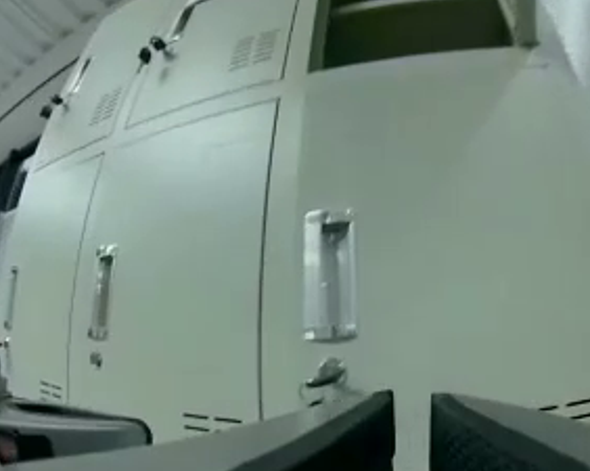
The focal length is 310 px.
Q: Checking: how far is the spot at pixel (x=390, y=308) from my camera right now?
A: 23.7cm
Q: Which is more close to camera, the spot at pixel (x=120, y=99) or the spot at pixel (x=273, y=93)?
A: The spot at pixel (x=273, y=93)
Q: Estimate the distance between the camera and the spot at pixel (x=509, y=7).
A: 26.6cm
Q: Give the depth of the spot at pixel (x=547, y=300) relative to the camera.
A: 18.5cm
Q: Depth estimate for the spot at pixel (x=538, y=373), please.
A: 17.4cm
Q: How far into the scene is the spot at pixel (x=574, y=225), counting from the camera?
A: 18.8cm
